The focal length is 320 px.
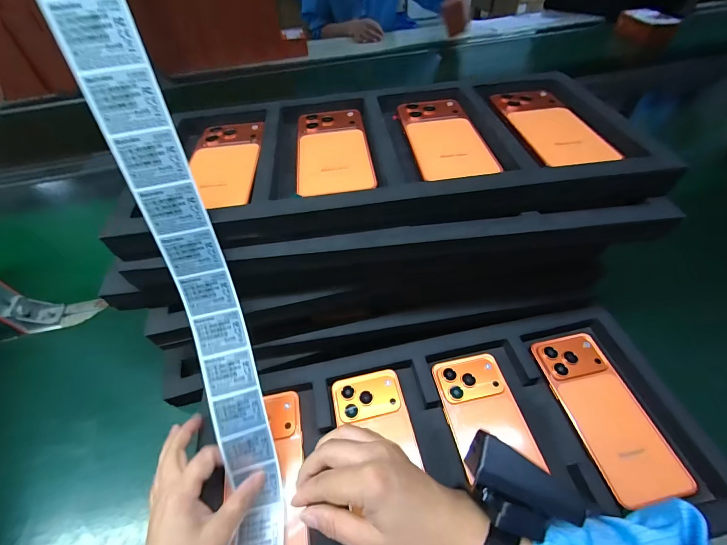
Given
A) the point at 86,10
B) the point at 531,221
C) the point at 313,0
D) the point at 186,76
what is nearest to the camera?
the point at 86,10

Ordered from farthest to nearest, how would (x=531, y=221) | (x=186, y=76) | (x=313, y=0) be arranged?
(x=313, y=0) > (x=186, y=76) > (x=531, y=221)

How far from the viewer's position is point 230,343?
286mm

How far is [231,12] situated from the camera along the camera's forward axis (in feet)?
3.268

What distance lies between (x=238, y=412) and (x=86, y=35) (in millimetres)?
290

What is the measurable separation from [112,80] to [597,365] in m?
0.507

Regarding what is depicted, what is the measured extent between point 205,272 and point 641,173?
365 millimetres

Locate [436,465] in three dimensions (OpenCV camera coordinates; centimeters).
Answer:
(7.1, 18.7, 31.0)

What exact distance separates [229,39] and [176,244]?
44.06 inches

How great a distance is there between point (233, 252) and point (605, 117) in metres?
0.386

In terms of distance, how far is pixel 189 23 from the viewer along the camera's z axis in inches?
39.52

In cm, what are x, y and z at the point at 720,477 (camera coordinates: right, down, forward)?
(31.6, 18.1, 28.4)

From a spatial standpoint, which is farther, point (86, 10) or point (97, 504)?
point (97, 504)

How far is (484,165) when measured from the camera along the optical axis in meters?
0.305

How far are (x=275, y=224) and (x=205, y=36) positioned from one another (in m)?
1.141

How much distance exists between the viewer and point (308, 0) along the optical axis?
134.1cm

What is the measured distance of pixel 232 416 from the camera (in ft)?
0.938

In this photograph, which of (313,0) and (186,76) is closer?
(186,76)

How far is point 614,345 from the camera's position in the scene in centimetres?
36.7

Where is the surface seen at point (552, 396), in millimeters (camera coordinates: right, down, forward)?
(206, 136, 350)

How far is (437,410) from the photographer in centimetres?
34.6

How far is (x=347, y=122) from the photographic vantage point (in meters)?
0.370
